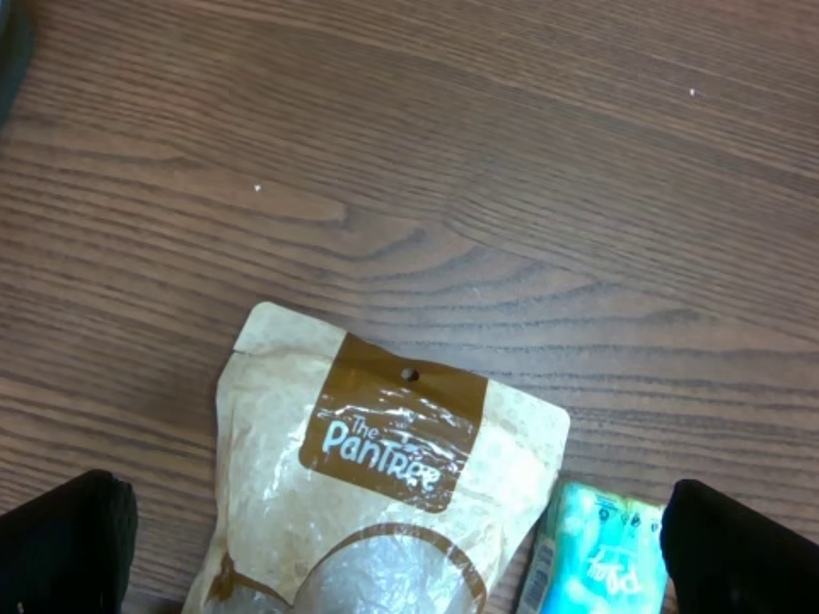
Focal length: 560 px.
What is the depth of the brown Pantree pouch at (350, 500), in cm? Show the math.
Real span ≈ 13.3 cm
Endpoints: (217, 454), (510, 556)
Apparent span = sqrt((510 - 217)^2 + (556 - 454)^2) = 310 px
Distance = focal length * real span / apparent span = 560 * 13.3 / 310 = 24.0 cm
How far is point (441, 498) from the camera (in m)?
0.23
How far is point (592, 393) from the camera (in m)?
0.27
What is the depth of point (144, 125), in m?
0.27
